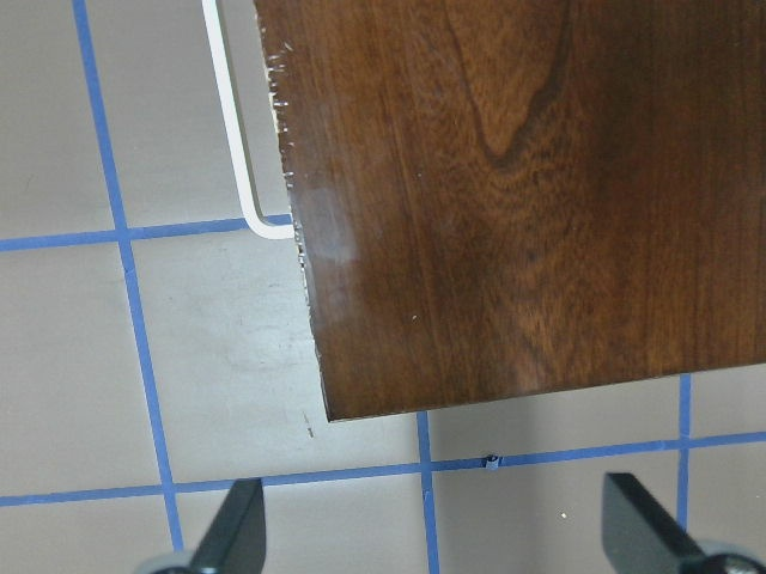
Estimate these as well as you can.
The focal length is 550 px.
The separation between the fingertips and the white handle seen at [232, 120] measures 0.228 m.
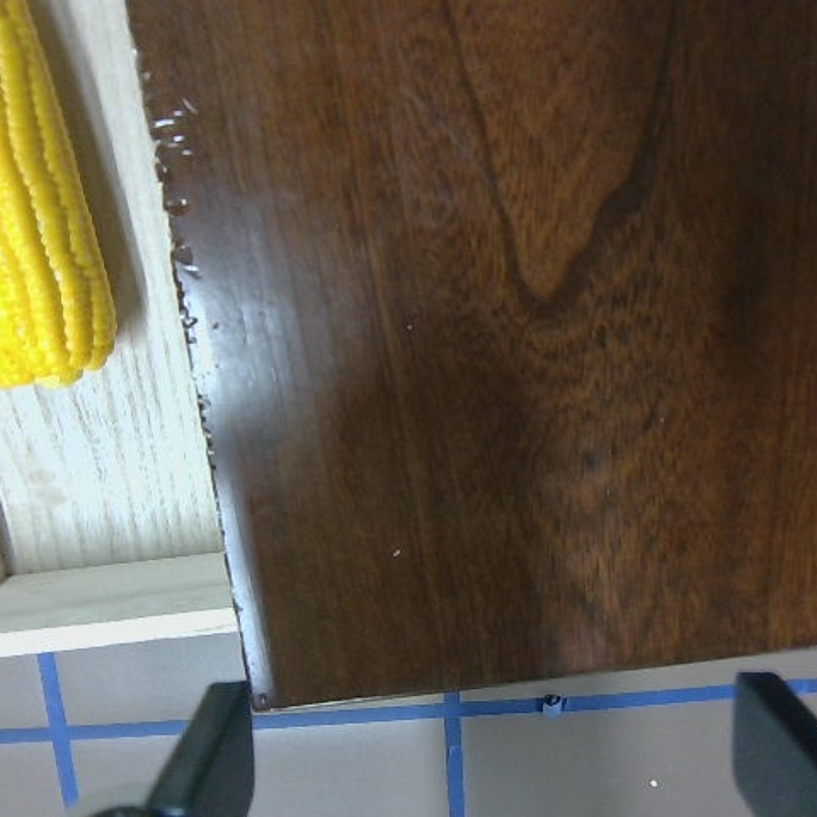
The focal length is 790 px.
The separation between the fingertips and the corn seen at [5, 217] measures 0.209 m.
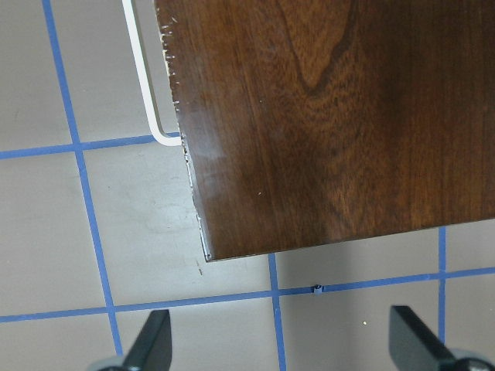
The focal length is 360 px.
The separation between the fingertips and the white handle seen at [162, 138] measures 0.202 m.
